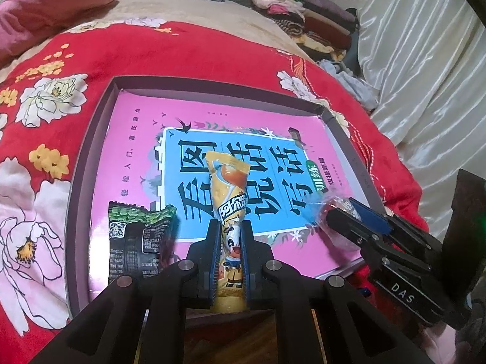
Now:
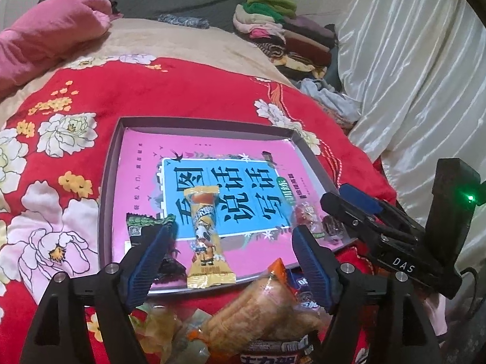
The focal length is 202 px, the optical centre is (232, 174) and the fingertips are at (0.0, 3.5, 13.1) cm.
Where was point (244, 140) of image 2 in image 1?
[267, 113]
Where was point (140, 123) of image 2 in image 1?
[138, 84]
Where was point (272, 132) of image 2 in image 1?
[299, 105]
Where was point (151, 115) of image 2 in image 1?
[154, 74]
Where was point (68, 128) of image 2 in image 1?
[52, 92]
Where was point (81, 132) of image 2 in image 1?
[66, 96]
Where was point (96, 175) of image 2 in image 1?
[75, 149]
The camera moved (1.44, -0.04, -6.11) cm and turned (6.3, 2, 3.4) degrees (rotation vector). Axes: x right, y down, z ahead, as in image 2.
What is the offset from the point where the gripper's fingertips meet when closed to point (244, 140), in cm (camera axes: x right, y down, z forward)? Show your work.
Match in image 1: (267, 113)
Lens distortion: too large to triangulate
Depth by eye: about 33.4 cm
Right of the camera = (x - centre x) * depth / focal length = (244 - 232) * 33.4 / 202 = 2.0 cm
Down from the camera = (y - centre y) * depth / focal length = (140 - 174) * 33.4 / 202 = -5.6 cm
From the fingertips = (right, down, depth) - fingertips = (2.0, -5.6, 33.4) - (0.0, 3.5, 13.1) = (2.0, -9.1, 20.3) cm
Between the fingers? no
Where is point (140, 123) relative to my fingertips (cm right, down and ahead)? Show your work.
Match in image 1: (138, 84)
Lens distortion: too large to triangulate
Depth by eye: about 26.2 cm
Right of the camera: about -13.2 cm
Down from the camera: about -7.4 cm
From the fingertips = (right, down, depth) - fingertips = (-13.2, -7.4, 26.2) - (0.0, 3.5, 13.1) = (-13.2, -10.9, 13.1) cm
Between the fingers? no
